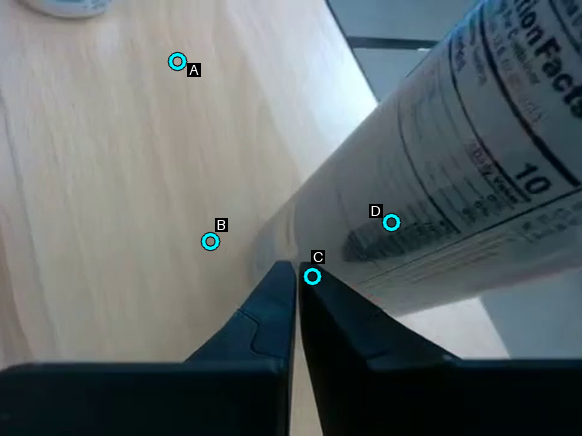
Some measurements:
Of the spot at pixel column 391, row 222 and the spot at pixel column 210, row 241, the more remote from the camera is the spot at pixel column 210, row 241.
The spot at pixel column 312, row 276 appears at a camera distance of 94mm.
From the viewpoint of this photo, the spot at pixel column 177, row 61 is 199mm away.
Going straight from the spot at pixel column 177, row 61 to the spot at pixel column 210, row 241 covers 99mm.
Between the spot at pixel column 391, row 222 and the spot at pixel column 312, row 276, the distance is 23mm.
